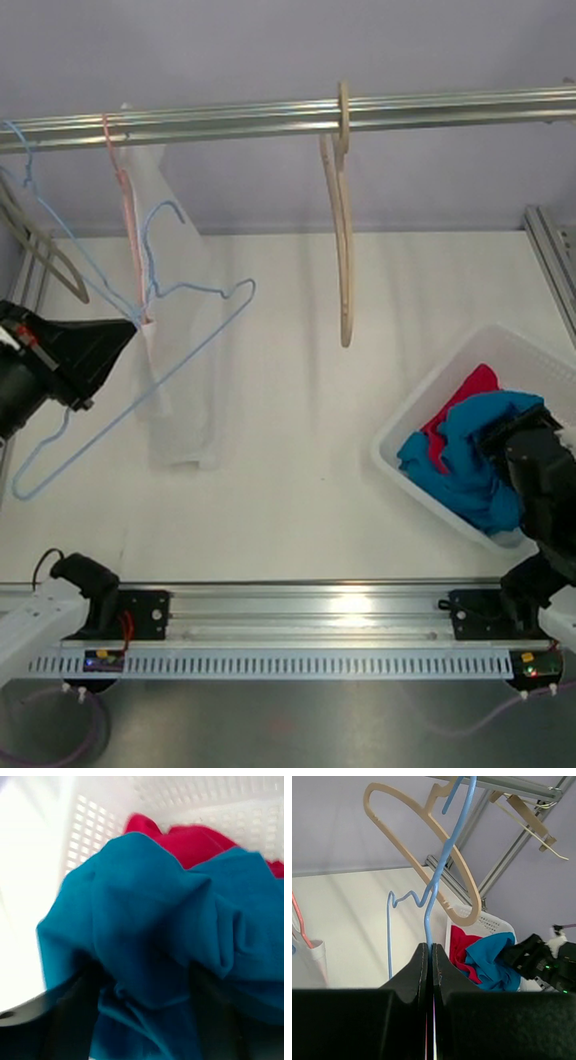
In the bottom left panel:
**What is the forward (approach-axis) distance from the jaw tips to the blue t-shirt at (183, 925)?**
The forward distance from the fingertips along the gripper's axis to the blue t-shirt at (183, 925) is 0.005 m.

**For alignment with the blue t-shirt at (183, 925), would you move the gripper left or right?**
To center on the blue t-shirt at (183, 925), the arm must translate right.

